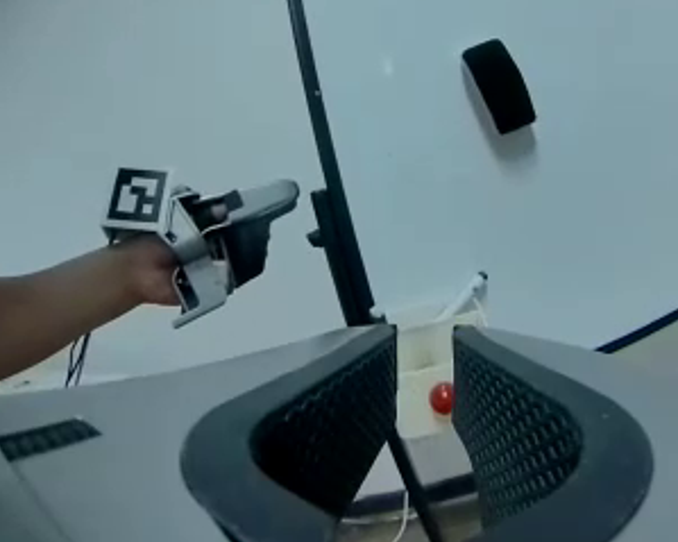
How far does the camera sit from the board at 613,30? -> 28.1 centimetres.
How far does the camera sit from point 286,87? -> 94.7 centimetres.
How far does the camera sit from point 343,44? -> 36.0 centimetres.
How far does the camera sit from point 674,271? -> 35.8 centimetres.
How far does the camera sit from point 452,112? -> 35.9 centimetres.
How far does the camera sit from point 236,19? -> 92.0 centimetres.
